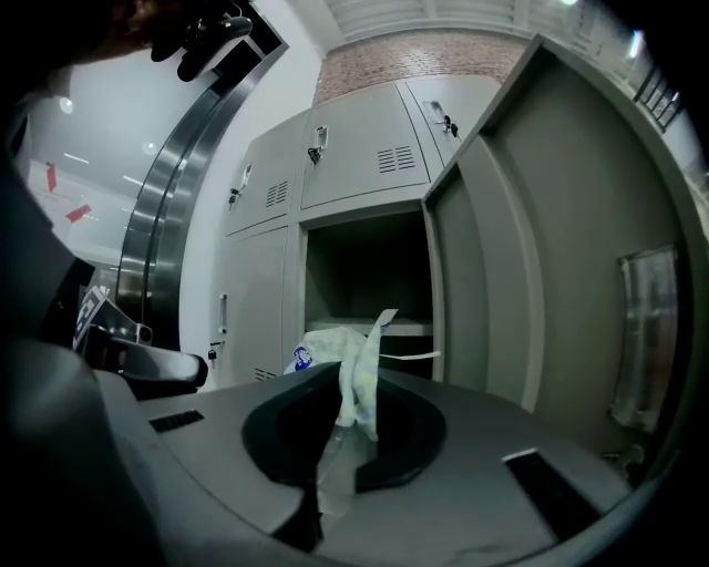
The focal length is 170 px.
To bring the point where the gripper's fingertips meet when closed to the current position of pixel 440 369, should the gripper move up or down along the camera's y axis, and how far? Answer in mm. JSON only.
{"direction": "down", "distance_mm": 77}

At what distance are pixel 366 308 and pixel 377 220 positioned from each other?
1.361 feet

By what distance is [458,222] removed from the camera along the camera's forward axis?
186 mm

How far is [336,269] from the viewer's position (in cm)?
56.3

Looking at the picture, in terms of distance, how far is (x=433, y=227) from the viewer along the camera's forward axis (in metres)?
0.24

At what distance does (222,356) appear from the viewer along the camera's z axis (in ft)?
1.26

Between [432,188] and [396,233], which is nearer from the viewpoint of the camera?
[432,188]

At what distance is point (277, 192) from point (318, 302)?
12.37 inches

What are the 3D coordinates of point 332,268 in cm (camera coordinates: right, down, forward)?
(-6.5, -4.3, 53.8)

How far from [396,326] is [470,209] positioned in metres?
0.22

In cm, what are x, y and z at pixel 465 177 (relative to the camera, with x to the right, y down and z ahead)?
(12.5, -11.6, 14.7)

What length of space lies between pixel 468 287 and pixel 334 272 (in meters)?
0.42

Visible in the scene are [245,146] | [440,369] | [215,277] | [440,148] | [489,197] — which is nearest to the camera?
[489,197]

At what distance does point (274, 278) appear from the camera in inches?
13.44

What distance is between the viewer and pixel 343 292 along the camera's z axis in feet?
2.05

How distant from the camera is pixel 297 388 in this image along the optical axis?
6.8cm

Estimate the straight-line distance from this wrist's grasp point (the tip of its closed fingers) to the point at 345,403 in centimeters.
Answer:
2.9

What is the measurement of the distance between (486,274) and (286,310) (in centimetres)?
32.7

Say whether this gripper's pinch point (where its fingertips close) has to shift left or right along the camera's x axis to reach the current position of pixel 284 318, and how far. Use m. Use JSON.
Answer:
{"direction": "left", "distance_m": 0.132}

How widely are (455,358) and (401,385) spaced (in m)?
0.18

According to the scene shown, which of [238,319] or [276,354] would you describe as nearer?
[276,354]

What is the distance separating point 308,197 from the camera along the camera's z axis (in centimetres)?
33.9

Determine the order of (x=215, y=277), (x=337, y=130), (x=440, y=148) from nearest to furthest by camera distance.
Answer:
(x=440, y=148)
(x=337, y=130)
(x=215, y=277)

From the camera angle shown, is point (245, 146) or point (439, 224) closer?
point (439, 224)

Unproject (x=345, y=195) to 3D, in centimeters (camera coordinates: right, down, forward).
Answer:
(-1.6, -17.1, 30.8)

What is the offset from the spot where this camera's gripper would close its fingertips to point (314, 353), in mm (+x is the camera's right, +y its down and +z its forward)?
(-28, 11, 34)

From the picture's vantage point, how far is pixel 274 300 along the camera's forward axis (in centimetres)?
33.4
